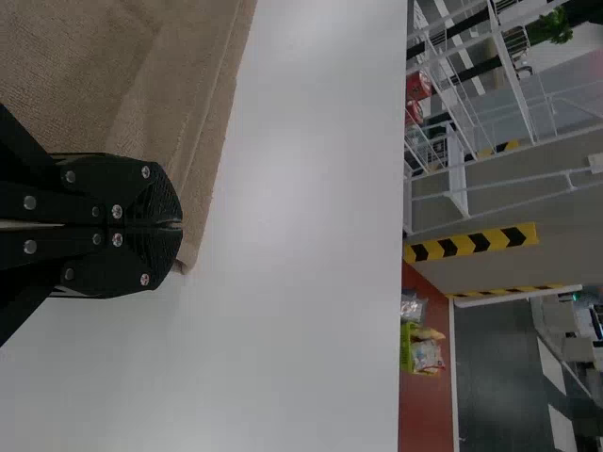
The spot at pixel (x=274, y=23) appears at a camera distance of 47.1 centimeters.
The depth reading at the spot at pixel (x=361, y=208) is 53.6 centimeters.
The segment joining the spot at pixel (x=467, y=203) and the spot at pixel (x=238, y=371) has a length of 235.6 centimeters.
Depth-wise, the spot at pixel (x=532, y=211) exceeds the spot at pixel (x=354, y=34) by 142.2 centimeters.
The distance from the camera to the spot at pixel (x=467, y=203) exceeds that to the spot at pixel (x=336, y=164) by 187.0 centimeters.
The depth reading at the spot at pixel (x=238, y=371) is 31.4 centimeters.
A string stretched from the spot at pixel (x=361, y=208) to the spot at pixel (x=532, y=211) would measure 195.2 centimeters.
